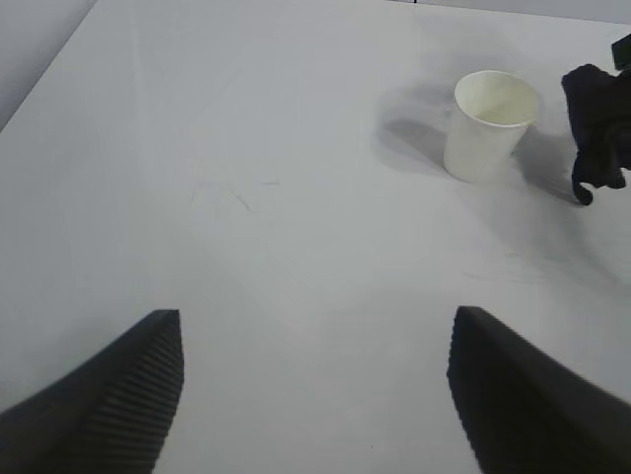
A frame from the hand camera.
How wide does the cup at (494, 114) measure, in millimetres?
60 millimetres.
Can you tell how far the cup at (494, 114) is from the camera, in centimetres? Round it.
47 centimetres.
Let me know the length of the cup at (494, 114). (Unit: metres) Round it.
0.10 metres.
